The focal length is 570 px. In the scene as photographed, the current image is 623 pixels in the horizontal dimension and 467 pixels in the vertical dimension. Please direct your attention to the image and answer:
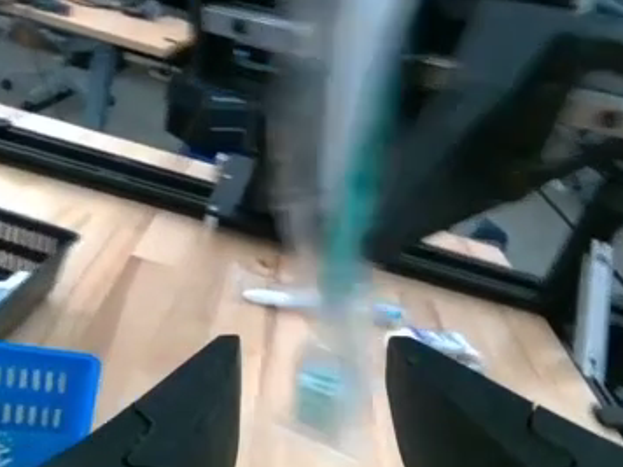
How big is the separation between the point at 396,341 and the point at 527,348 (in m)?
0.554

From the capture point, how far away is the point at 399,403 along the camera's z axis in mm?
96

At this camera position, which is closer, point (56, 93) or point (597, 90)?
point (597, 90)

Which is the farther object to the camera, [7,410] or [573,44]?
[7,410]

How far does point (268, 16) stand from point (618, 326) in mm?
645

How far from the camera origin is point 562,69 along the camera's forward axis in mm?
161

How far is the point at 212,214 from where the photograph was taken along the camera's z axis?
2.040ft

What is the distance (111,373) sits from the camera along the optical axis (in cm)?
38.1

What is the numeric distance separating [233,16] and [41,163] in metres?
0.488

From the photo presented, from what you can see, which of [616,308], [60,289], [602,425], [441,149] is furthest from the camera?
[616,308]

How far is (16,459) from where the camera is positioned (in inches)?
11.66

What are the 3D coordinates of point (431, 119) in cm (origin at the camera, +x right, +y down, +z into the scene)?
(3.1, -3.0, 15.3)

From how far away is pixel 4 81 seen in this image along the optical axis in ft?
10.141

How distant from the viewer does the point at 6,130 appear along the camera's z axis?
2.123 feet

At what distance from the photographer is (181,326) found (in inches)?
17.86

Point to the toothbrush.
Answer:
[343, 158]

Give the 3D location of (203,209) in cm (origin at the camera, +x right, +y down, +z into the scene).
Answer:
(-12.2, -2.7, 63.2)

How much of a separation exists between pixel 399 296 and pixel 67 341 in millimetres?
351
